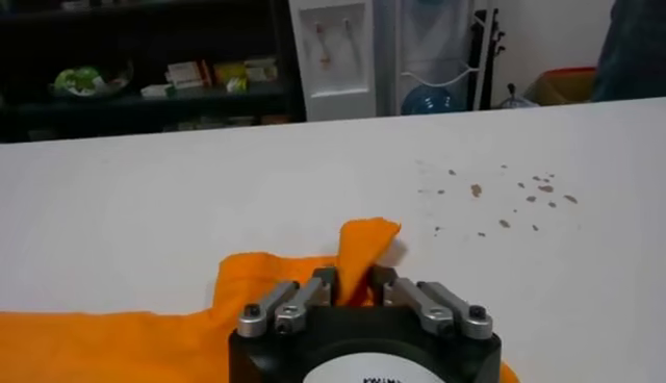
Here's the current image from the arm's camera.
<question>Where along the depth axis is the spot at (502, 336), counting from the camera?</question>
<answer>185 mm.</answer>
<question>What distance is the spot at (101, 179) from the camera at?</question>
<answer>368 mm.</answer>
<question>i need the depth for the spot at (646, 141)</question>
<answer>318 mm.</answer>
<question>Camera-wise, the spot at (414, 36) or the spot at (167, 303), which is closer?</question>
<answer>The spot at (167, 303).</answer>
